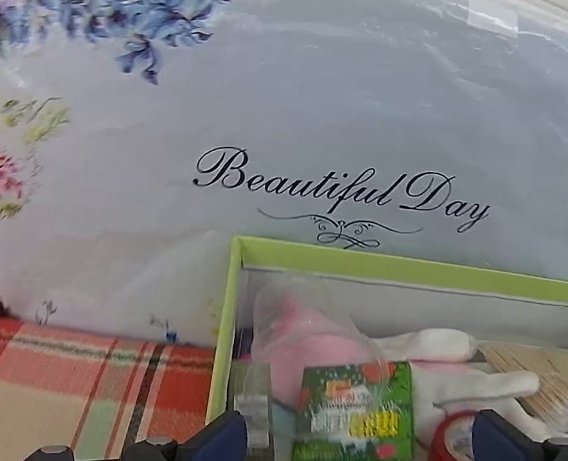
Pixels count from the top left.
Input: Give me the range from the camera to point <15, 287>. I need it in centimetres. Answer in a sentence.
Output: From the lens, point <15, 287> is about 31.9 centimetres away.
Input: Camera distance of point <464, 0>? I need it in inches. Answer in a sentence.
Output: Point <464, 0> has a depth from the camera of 8.7 inches.
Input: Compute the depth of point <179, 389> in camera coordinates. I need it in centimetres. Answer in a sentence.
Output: Point <179, 389> appears at a camera distance of 29.6 centimetres.
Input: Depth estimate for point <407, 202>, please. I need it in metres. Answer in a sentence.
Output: In this image, the depth of point <407, 202> is roughly 0.277 metres.
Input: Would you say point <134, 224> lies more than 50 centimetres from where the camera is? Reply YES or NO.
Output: NO
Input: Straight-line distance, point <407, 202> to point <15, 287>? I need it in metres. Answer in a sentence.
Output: The real-world distance between point <407, 202> and point <15, 287> is approximately 0.282 metres.
